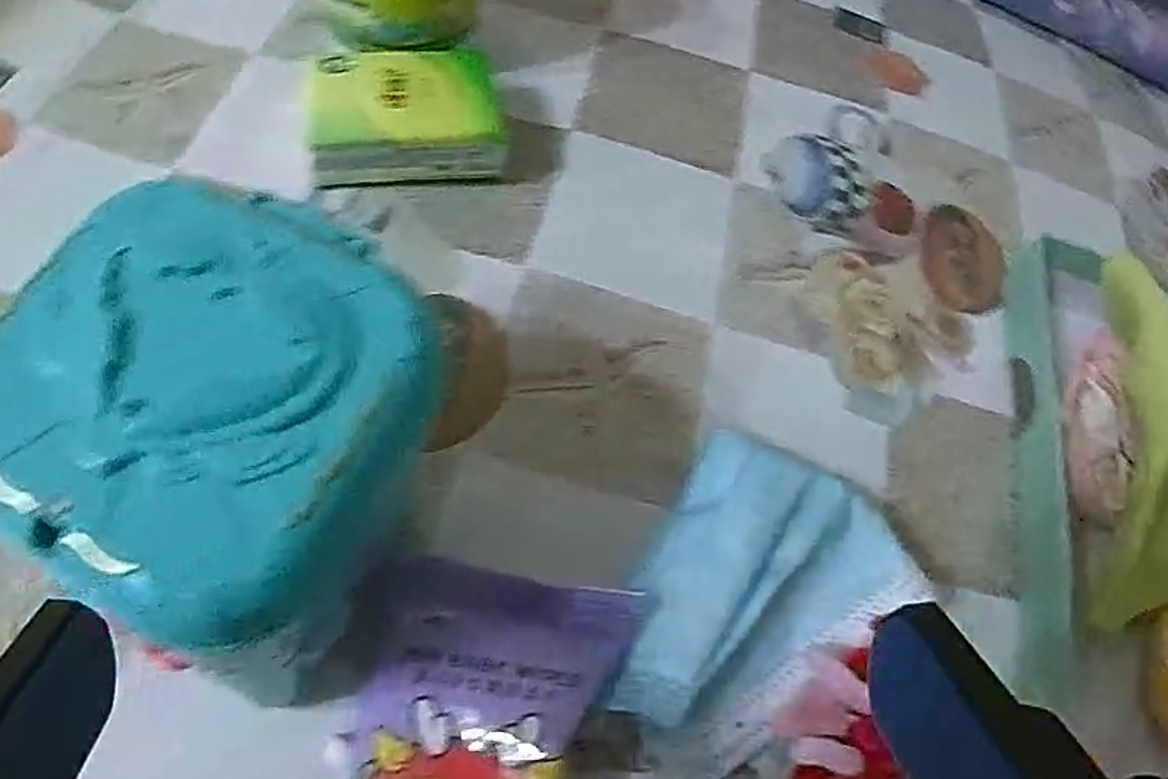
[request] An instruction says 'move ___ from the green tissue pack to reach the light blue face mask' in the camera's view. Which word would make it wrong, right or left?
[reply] left
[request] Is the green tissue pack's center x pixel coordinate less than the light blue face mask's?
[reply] yes
